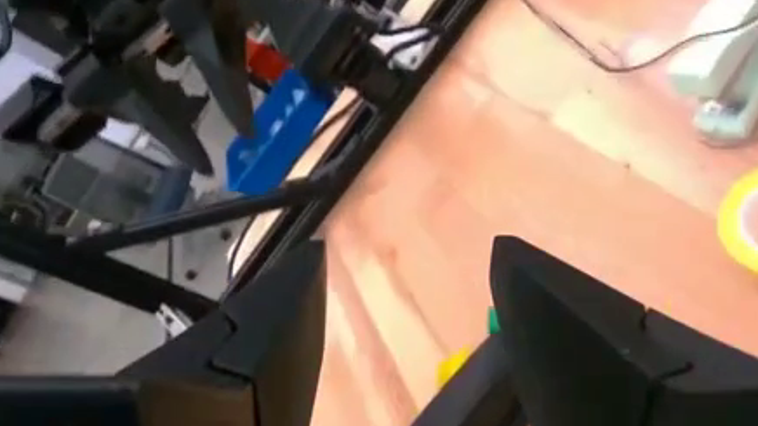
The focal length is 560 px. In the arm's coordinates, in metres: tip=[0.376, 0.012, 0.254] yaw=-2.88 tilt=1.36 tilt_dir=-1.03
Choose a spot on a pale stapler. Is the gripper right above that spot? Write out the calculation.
Pale stapler: at (743, 39)
Spot straight below the gripper: below the picture
Error right in the picture ≈ 0.075 m
Error up in the picture ≈ 0.206 m
Picture right, in the arm's axes = (cos(yaw), sin(yaw)) = (cos(-2.88), sin(-2.88)) = (-0.966, -0.259)
Picture up, in the arm's axes = (-sin(yaw), cos(yaw)) = (0.259, -0.966)
Move = error right * picture right + error up * picture up = 0.075 * (-0.966, -0.259) + 0.206 * (0.259, -0.966) = (-0.019, -0.218) m
Goal = tip + move = (0.376, 0.012) + (-0.019, -0.218) = (0.357, -0.206) m
Length of the move = sqrt((-0.019)^2 + (-0.218)^2) = 0.219 m
Lined up (within 0.02 m)? 0.219 >= 0.02, so no
